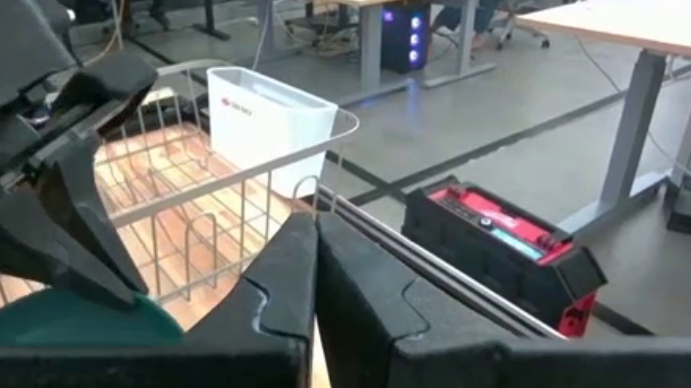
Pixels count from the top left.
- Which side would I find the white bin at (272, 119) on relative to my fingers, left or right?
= left
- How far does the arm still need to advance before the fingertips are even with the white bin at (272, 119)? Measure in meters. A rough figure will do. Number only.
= 0.41
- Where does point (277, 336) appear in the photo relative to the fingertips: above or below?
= below
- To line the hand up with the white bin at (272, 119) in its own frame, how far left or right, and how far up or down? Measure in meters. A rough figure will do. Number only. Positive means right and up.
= (-0.02, -0.10)
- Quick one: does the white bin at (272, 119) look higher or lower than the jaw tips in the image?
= higher
